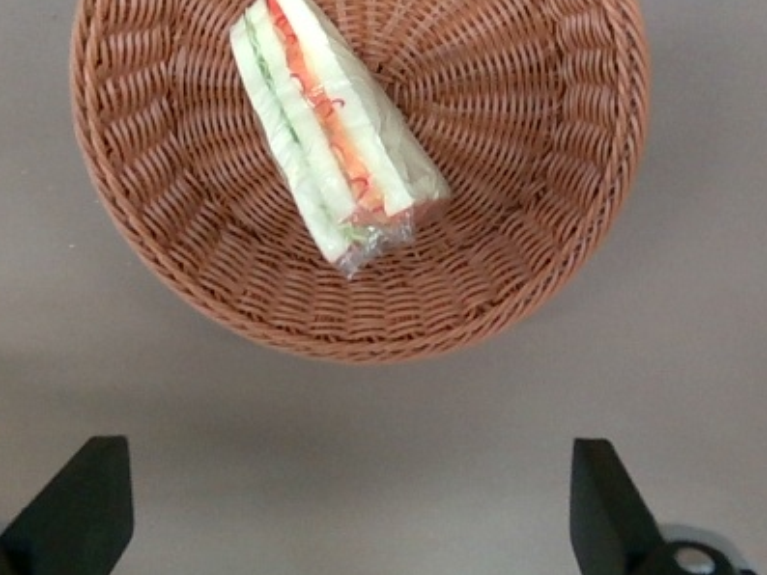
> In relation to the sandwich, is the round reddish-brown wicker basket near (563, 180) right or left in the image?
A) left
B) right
B
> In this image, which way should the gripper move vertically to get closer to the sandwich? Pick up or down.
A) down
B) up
B
